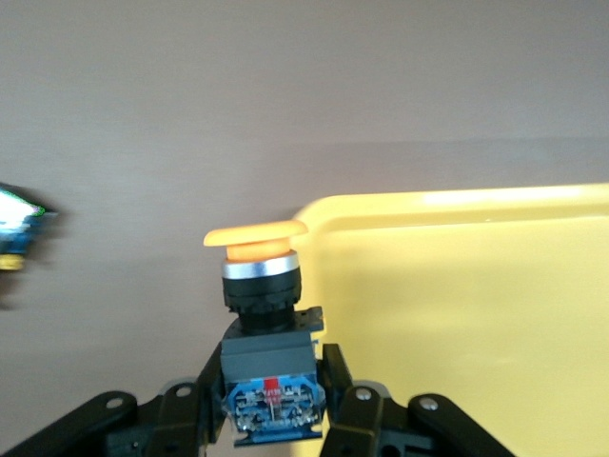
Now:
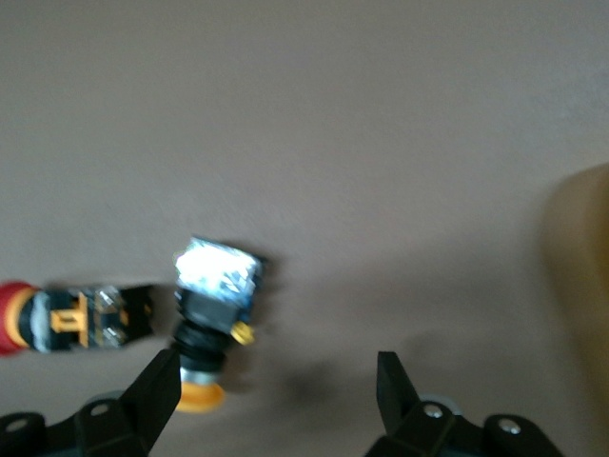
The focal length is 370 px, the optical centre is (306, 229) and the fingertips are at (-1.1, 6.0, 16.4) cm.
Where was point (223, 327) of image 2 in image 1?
out of view
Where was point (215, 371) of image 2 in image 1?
out of view
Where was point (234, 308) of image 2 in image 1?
[4, 240]
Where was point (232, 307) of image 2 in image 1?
[3, 239]
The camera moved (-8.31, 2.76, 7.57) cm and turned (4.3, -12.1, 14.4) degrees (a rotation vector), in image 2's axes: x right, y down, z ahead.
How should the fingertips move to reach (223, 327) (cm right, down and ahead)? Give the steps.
Same point in image 1: out of view, so can't triangulate
Estimated depth: about 17.2 cm
Right of the camera = (x - centre x) * depth / focal length = (223 - 306) * 17.2 / 370 = -3.9 cm
Down from the camera = (y - centre y) * depth / focal length = (327 - 229) * 17.2 / 370 = 4.6 cm
Offset = (right, down, depth) - fingertips = (-3.9, 4.6, 17.2) - (-1.1, 6.0, 16.4) = (-2.8, -1.4, 0.8) cm
Between the fingers? maybe
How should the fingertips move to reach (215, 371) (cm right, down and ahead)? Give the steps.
Same point in image 1: out of view, so can't triangulate
Estimated depth: about 17.5 cm
Right of the camera = (x - centre x) * depth / focal length = (215 - 306) * 17.5 / 370 = -4.3 cm
Down from the camera = (y - centre y) * depth / focal length = (371 - 229) * 17.5 / 370 = 6.7 cm
Offset = (right, down, depth) - fingertips = (-4.3, 6.7, 17.5) - (-1.1, 6.0, 16.4) = (-3.2, 0.7, 1.1) cm
Between the fingers? maybe
